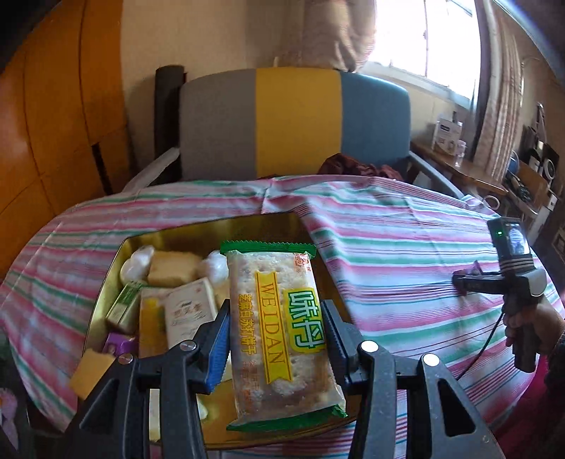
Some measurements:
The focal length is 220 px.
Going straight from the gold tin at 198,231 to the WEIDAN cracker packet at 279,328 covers 25.0 centimeters.
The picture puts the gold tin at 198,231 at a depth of 30.7 centimeters.
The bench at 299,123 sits 83.1 centimeters from the camera.
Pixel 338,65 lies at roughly 74.4 centimeters from the camera.
